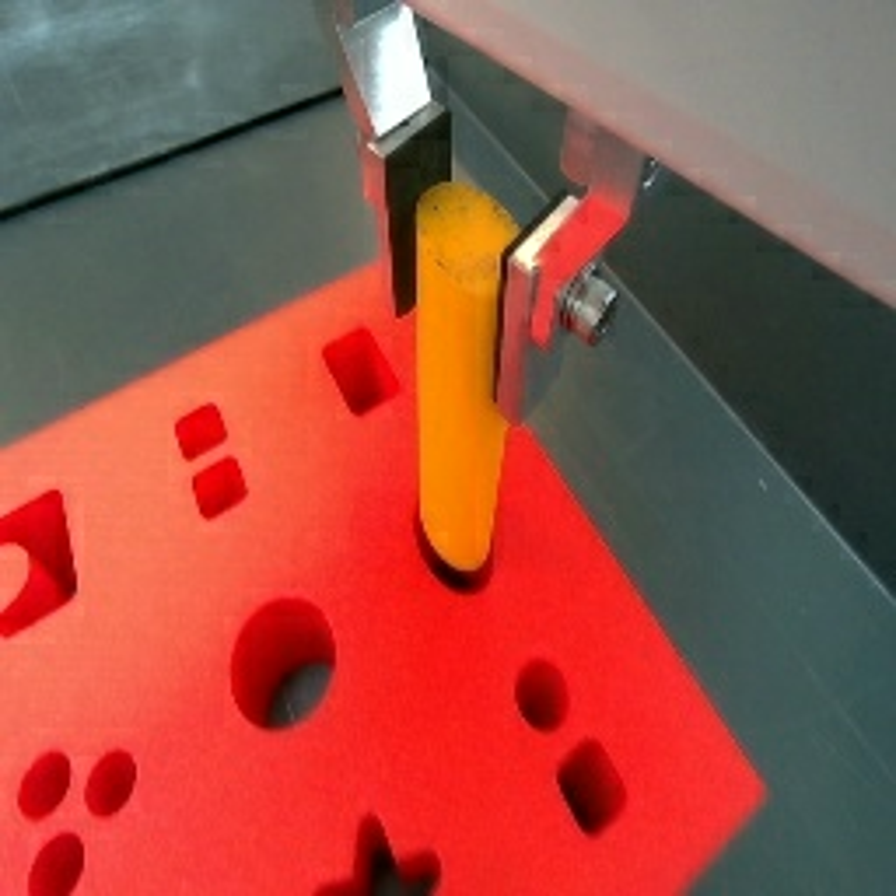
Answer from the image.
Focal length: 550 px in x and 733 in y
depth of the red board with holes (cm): 18.5
